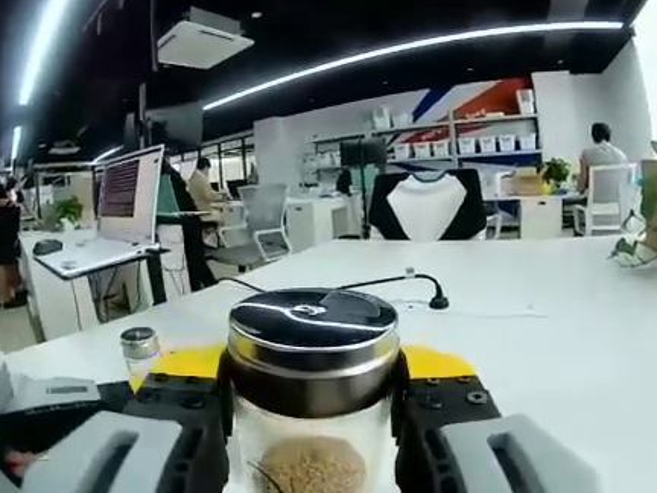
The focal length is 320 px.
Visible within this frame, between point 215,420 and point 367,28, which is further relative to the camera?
point 367,28

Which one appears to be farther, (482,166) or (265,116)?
(265,116)

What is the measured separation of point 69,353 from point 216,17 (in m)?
3.135

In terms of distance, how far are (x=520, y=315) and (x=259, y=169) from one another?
19.569 feet

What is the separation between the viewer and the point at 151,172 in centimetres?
68.2

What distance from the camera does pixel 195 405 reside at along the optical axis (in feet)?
0.225

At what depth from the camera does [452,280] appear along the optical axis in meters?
0.686

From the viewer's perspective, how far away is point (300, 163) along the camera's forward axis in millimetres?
5704

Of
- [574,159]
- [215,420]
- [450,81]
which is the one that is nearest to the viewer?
[215,420]

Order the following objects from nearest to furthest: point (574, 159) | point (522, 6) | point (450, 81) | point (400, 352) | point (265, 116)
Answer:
point (400, 352) → point (522, 6) → point (574, 159) → point (450, 81) → point (265, 116)

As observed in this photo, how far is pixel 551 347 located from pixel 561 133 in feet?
15.940

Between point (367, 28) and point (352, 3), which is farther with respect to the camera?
point (367, 28)

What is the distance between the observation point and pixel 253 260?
221.7 centimetres

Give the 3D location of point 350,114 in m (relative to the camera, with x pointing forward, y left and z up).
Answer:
(5.367, -0.412, 2.332)

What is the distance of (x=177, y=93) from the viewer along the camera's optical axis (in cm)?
418.9

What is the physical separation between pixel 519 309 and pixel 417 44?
375.9cm

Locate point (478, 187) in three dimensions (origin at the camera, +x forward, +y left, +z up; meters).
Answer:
(1.123, -0.578, 0.209)

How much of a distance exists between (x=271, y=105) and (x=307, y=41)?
2.331m

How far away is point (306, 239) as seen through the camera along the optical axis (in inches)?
143.85

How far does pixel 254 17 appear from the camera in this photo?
2.380m

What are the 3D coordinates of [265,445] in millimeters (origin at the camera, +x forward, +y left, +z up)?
(89, 19, -65)

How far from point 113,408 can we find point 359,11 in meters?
3.665

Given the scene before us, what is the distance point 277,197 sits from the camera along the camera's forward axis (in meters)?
2.457
